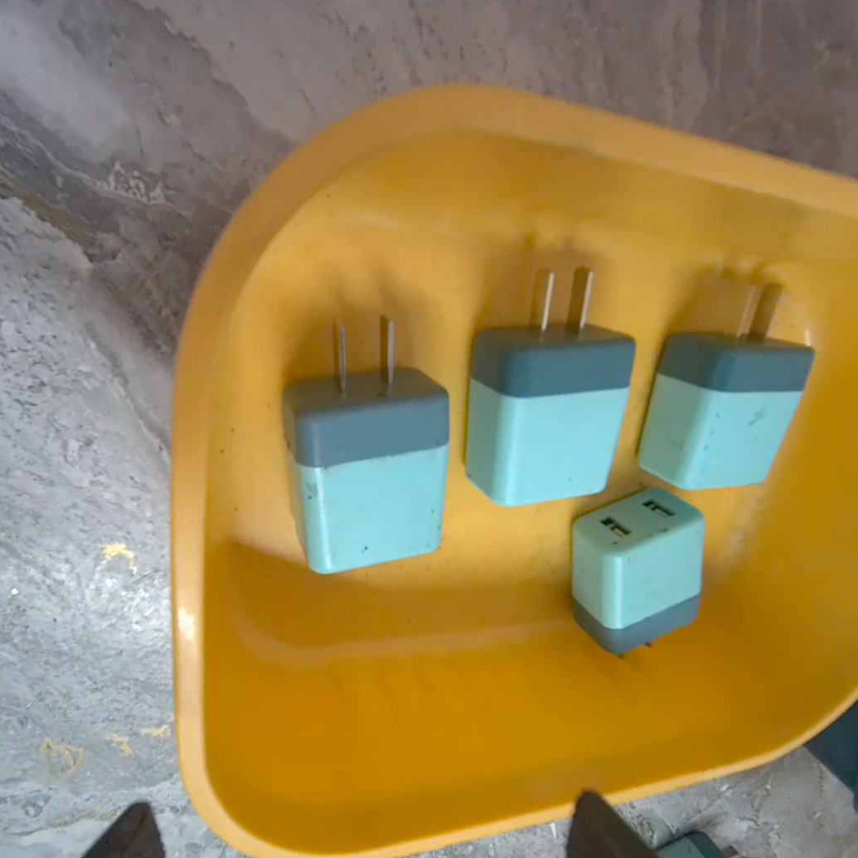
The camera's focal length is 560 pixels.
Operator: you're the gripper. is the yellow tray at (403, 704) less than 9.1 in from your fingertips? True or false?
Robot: True.
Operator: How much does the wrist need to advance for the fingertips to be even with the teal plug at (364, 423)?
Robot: 7 cm.
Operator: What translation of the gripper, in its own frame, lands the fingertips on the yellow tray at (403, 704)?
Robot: 1 cm right, 6 cm down, 8 cm forward.
